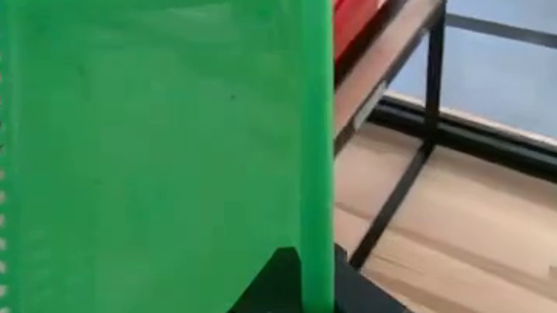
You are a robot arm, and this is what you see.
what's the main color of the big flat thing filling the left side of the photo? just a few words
bright green
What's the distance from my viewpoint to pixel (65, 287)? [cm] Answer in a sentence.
The photo places pixel (65, 287) at a depth of 17.2 centimetres.
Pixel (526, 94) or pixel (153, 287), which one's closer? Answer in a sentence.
Between pixel (153, 287) and pixel (526, 94), the one more in the foreground is pixel (153, 287).
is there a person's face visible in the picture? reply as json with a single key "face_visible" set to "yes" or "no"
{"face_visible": "no"}
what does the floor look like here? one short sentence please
it looks like light wood planks.
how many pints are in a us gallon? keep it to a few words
8 pints
